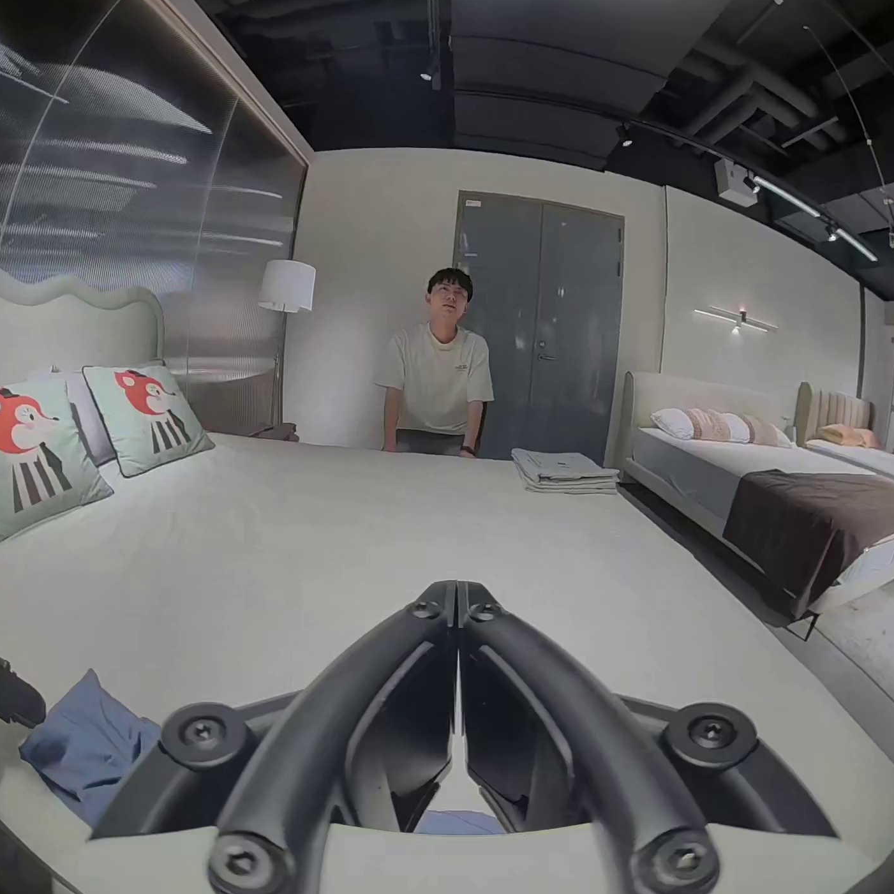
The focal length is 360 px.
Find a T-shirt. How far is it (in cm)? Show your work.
Position in the image: (439, 376)
Endpoints: (379, 370), (491, 385)
Apparent size = sqrt((491 - 379)^2 + (385 - 370)^2) = 113 px
Real size ≈ 46.9 cm
Distance from the camera = focal length * real size / apparent size = 360 * 46.9 / 113 = 149.4 cm
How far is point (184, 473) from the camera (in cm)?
84.6
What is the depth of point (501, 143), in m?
2.394
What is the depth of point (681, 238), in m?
2.650
